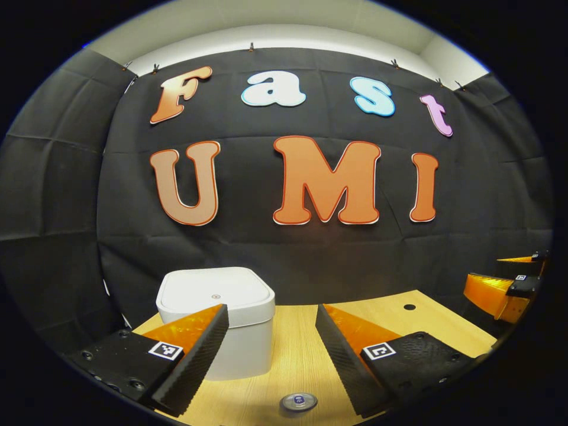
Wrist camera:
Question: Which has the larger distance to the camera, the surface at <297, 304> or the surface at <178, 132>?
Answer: the surface at <297, 304>

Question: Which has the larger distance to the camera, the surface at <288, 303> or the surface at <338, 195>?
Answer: the surface at <288, 303>

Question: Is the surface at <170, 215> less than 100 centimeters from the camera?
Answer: yes

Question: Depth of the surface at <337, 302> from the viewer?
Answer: 70.6 centimeters

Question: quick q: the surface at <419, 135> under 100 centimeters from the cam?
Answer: yes

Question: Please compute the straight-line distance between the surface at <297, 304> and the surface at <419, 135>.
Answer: 93.5 centimeters

